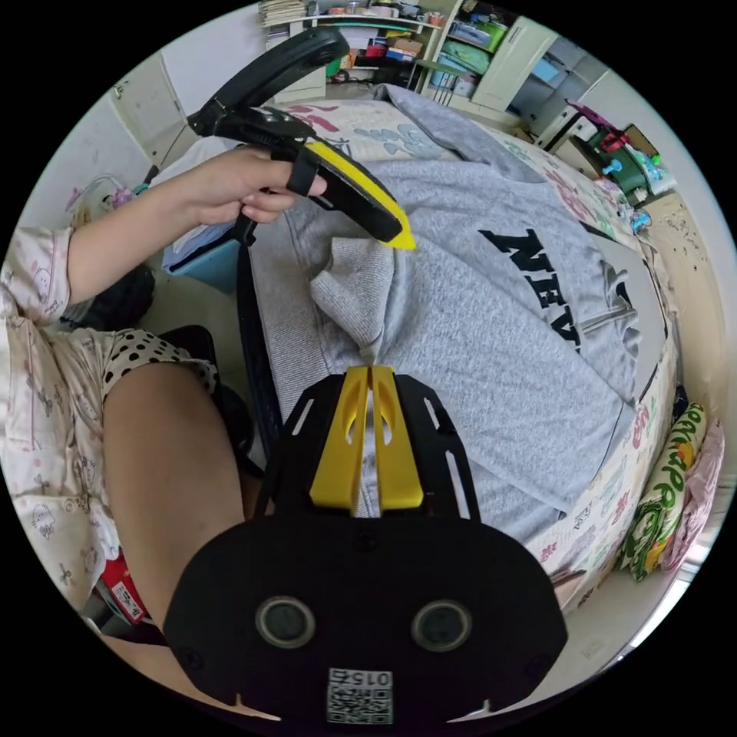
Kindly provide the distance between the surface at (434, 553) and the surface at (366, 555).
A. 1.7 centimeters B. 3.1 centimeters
A
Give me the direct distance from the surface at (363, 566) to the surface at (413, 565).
1.2 centimeters
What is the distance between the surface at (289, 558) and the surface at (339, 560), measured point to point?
1.3 centimeters
